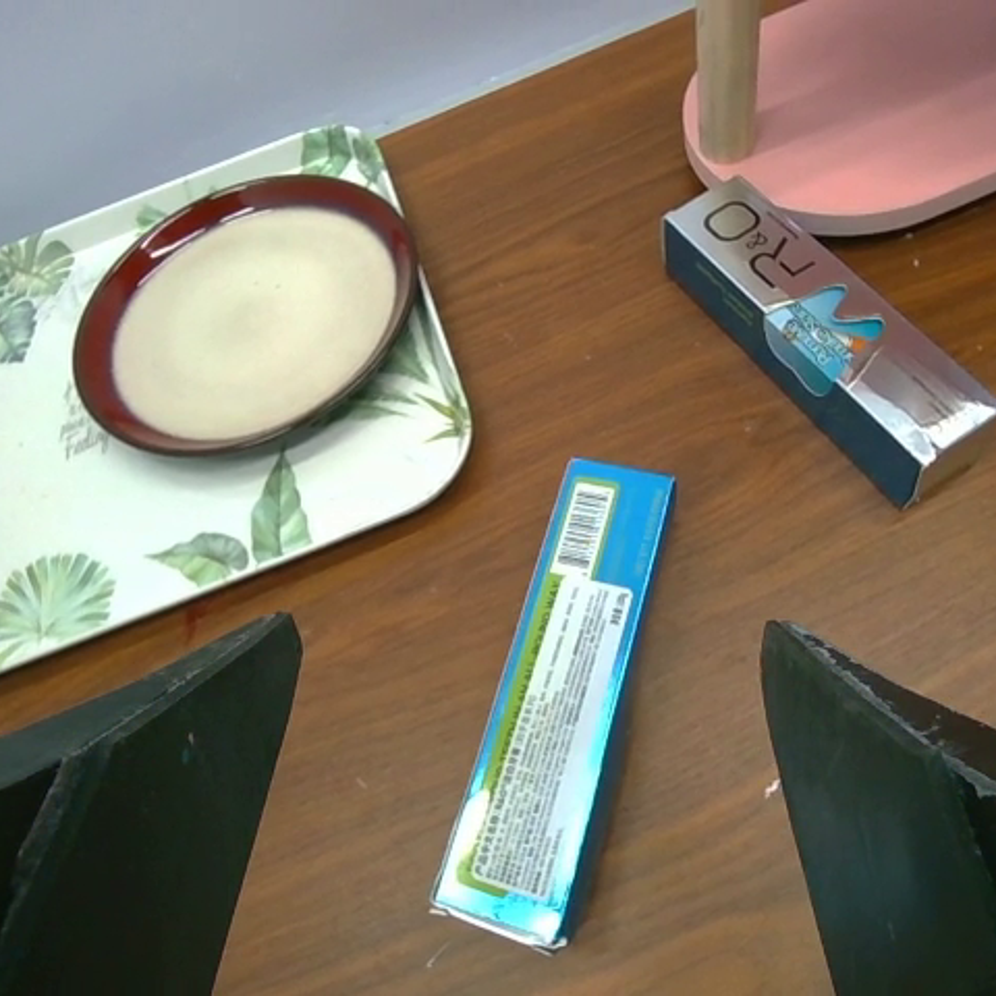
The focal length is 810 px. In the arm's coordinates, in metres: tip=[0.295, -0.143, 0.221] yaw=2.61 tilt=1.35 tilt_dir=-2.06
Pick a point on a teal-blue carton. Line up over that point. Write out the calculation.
Teal-blue carton: pixel (528, 835)
Going straight down, the gripper lands at: (643, 809)
Gap right in the image ≈ -0.038 m
Gap up in the image ≈ -0.013 m
Image right, in the arm's axes = (cos(yaw), sin(yaw)) = (cos(2.61), sin(2.61)) = (-0.862, 0.507)
Image up, in the arm's axes = (-sin(yaw), cos(yaw)) = (-0.507, -0.862)
Move = gap right × image right + gap up × image up = -0.038 × (-0.862, 0.507) + (-0.013) × (-0.507, -0.862) = (0.039, -0.008) m
New position = tip + move = (0.295, -0.143) + (0.039, -0.008) = (0.334, -0.151) m
Distance to move = √(0.039² + (-0.008)²) = 0.040 m
Lined up already (within 0.02 m)? 0.040 ≥ 0.02, so no
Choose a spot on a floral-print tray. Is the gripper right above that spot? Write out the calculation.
Floral-print tray: pixel (44, 534)
Going straight down, the gripper lands at: (643, 809)
Gap right in the image ≈ -0.315 m
Gap up in the image ≈ 0.147 m
Image right, in the arm's axes = (cos(yaw), sin(yaw)) = (cos(2.61), sin(2.61)) = (-0.862, 0.507)
Image up, in the arm's axes = (-sin(yaw), cos(yaw)) = (-0.507, -0.862)
Move = gap right × image right + gap up × image up = -0.315 × (-0.862, 0.507) + 0.147 × (-0.507, -0.862) = (0.197, -0.286) m
New position = tip + move = (0.295, -0.143) + (0.197, -0.286) = (0.492, -0.429) m
Distance to move = √(0.197² + (-0.286)²) = 0.347 m
Lined up (within 0.02 m)? 0.347 ≥ 0.02, so no
